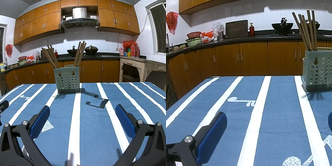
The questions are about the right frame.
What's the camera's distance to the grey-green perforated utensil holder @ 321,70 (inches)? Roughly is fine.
14 inches
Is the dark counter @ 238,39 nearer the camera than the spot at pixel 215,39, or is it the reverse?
the dark counter @ 238,39
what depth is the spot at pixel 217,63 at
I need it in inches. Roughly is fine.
71 inches
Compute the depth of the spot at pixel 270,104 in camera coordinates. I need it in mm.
354 millimeters
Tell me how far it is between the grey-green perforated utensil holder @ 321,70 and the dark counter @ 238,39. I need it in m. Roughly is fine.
1.41 meters
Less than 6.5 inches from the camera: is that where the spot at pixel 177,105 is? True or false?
false
